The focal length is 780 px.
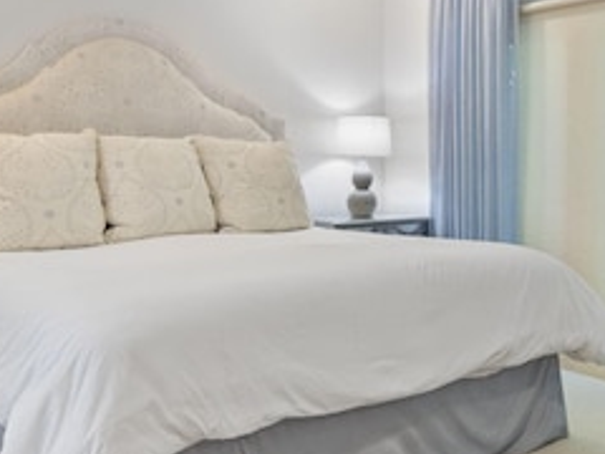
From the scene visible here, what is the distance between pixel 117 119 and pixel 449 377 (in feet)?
7.20

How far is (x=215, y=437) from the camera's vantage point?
1956 mm

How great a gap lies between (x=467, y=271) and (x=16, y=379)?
136cm

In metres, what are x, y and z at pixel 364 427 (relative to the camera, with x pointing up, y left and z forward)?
(-0.58, -0.19, 2.35)

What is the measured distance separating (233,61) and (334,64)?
708 millimetres

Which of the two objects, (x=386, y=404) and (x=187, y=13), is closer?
(x=386, y=404)

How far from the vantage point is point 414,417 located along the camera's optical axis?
247 cm

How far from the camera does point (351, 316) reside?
7.40ft

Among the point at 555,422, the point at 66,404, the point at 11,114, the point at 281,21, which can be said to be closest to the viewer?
the point at 66,404

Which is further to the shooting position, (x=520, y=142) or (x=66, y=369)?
(x=520, y=142)

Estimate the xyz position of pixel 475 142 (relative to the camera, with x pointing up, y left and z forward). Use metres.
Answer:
(0.47, -0.95, 4.20)

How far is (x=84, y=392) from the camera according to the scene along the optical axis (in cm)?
181

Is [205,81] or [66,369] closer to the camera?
[66,369]

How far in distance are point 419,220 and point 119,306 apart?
2.72 meters

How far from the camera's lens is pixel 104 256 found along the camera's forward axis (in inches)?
111

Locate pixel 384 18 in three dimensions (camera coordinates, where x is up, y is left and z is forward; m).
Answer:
(1.36, -0.54, 4.96)

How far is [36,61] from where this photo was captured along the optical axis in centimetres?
368

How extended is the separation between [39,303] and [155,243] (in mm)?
985

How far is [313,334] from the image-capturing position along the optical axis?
2.17 m

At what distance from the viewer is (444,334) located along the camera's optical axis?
2445mm

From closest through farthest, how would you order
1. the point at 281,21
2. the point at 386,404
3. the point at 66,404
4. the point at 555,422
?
the point at 66,404 < the point at 386,404 < the point at 555,422 < the point at 281,21

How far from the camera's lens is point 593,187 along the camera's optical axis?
373 cm

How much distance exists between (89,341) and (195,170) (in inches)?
72.5
